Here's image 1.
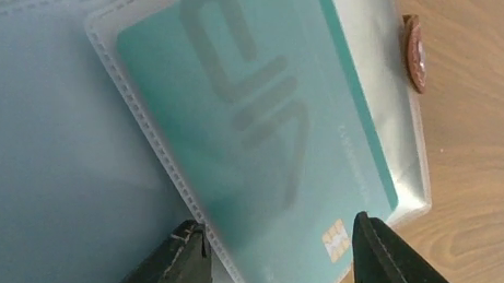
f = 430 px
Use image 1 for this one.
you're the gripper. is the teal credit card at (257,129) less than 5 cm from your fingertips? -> Yes
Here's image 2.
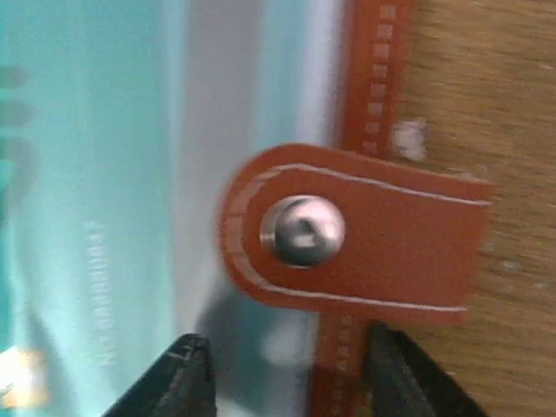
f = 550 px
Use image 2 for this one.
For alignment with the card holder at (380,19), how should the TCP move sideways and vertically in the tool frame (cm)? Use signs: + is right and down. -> (1.3, -5.6)
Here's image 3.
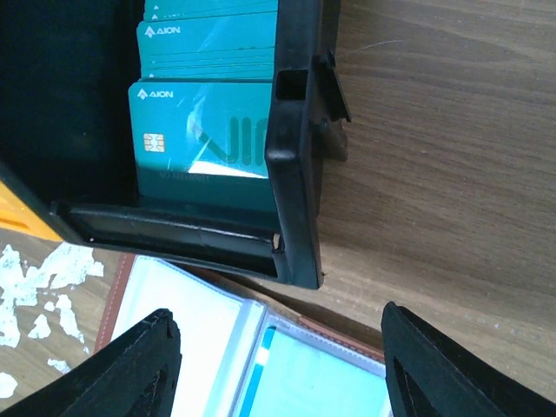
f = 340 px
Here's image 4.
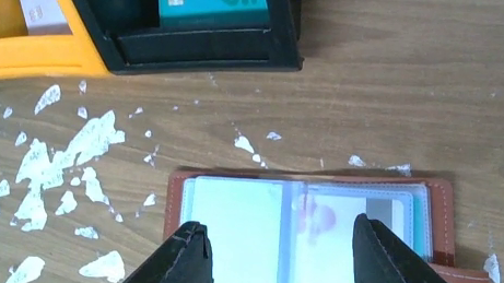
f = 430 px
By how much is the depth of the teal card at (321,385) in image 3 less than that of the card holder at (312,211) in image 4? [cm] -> 8.1
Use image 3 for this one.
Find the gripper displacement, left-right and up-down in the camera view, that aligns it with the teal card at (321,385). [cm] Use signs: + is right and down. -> (1.7, 5.6)
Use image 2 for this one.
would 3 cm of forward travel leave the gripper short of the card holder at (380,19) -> No
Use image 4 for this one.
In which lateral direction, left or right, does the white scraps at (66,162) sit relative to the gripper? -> left
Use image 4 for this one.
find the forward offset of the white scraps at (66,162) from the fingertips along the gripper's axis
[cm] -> 17.2
